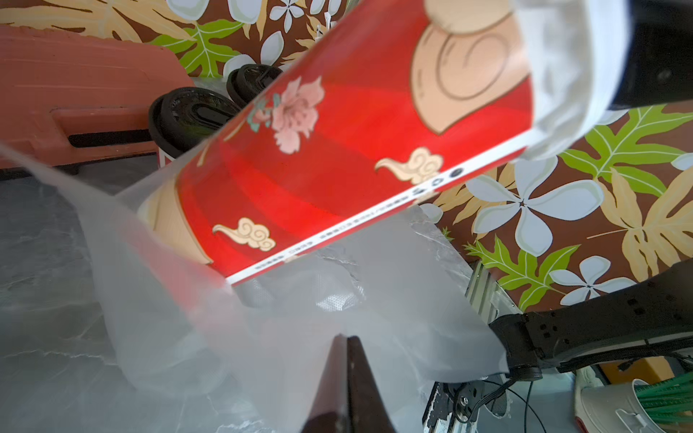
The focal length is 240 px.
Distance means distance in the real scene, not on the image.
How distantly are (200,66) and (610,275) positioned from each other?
3.306 feet

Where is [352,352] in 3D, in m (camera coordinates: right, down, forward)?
(0.003, 0.044, 0.083)

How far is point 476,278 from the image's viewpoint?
2.189 ft

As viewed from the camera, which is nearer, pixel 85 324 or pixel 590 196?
pixel 85 324

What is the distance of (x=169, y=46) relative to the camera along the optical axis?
45.3cm

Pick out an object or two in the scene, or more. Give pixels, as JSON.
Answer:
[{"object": "clear bag", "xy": [262, 337]}]

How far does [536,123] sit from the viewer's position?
0.064 meters

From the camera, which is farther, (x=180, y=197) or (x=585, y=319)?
(x=585, y=319)

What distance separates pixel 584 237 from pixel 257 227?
2.421 feet

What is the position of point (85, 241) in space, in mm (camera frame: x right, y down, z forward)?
(-291, 29, 271)

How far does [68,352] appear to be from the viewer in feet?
0.735

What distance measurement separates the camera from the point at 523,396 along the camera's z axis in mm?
517

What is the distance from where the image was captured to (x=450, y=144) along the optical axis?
7.8 cm

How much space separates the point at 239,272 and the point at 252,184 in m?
0.052

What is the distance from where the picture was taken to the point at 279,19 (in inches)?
22.12

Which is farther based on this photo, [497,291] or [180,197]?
[497,291]

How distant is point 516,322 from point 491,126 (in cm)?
43.4

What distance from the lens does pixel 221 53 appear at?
0.528 meters
